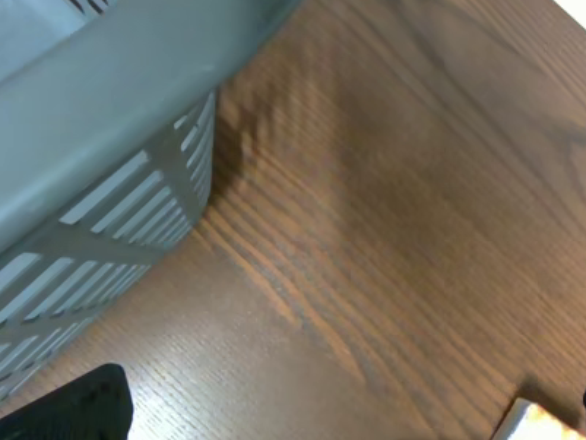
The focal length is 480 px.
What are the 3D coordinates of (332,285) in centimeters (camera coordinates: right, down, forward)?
(2.9, 4.6, 33.5)

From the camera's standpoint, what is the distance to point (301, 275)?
33.5cm

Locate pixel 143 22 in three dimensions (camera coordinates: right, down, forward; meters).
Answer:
(-0.026, -0.035, 0.089)

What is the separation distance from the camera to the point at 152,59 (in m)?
0.088

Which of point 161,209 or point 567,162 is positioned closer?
point 161,209

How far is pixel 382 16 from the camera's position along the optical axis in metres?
0.375

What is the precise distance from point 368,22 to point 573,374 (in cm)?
31.5

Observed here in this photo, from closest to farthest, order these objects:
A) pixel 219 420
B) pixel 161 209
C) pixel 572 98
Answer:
pixel 161 209
pixel 219 420
pixel 572 98

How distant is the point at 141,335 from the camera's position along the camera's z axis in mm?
323

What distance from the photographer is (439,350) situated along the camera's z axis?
330 mm

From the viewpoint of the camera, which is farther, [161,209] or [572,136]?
[572,136]

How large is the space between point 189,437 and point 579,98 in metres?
0.395

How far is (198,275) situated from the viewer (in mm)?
332

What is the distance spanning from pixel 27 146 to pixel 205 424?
273mm

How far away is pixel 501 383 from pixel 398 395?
0.079m

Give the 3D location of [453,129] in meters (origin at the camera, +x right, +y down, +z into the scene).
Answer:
(0.127, -0.071, 0.361)

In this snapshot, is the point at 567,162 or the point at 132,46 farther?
the point at 567,162

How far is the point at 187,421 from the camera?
1.034 ft

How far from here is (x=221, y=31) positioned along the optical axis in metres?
0.089

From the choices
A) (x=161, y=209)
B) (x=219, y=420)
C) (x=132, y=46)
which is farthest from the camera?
(x=219, y=420)

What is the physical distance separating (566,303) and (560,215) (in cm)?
6.9

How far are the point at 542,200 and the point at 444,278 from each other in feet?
0.343

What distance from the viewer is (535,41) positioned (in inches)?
14.91
